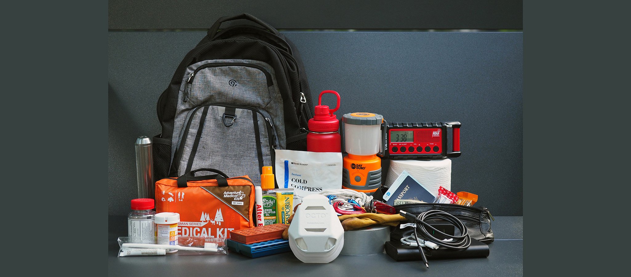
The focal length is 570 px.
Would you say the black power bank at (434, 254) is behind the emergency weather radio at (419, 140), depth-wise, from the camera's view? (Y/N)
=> N
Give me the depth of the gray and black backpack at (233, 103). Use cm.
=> about 141 centimetres
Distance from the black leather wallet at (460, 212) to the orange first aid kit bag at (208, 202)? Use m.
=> about 0.54 metres
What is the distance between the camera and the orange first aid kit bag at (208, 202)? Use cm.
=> about 120 centimetres
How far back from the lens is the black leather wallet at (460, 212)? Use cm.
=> about 124 centimetres
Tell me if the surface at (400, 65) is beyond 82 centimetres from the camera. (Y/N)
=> Y
